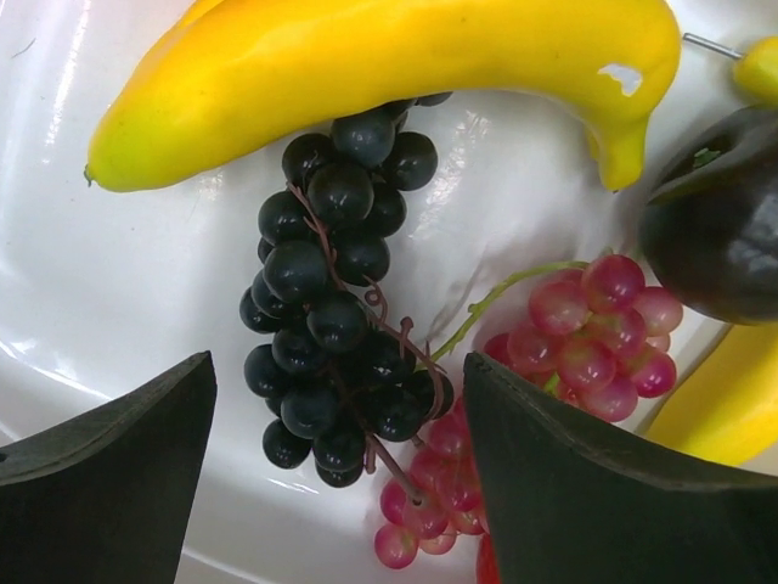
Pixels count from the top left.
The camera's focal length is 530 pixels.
**Question:** From the camera's view, which side of the dark round fruit seen at (765,213) should I push, left or right, to slide it toward the dark grapes seen at (339,318)?
**Answer:** right

**Question:** Printed on a clear overhead transparency and flipped over, which side of the dark round fruit seen at (765,213) would the dark grapes seen at (339,318) show up on, right or left?
**Answer:** right

**Question:** Turned upside down by a half turn, would the image show the white tray seen at (48,243) in its left half?
**Answer:** no

